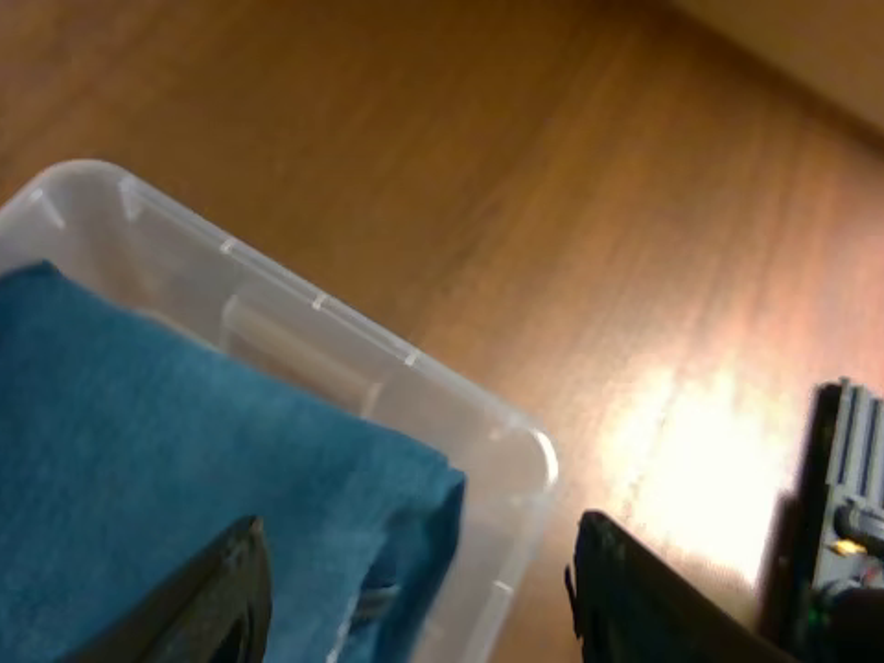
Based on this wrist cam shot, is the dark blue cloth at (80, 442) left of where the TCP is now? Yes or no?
yes

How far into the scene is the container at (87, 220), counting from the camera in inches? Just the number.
11.6

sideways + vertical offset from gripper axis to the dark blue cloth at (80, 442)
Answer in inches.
left 5.6, down 3.0

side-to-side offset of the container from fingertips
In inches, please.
left 6.6

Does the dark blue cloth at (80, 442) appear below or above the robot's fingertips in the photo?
above

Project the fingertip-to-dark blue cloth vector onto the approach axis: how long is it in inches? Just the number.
5.1

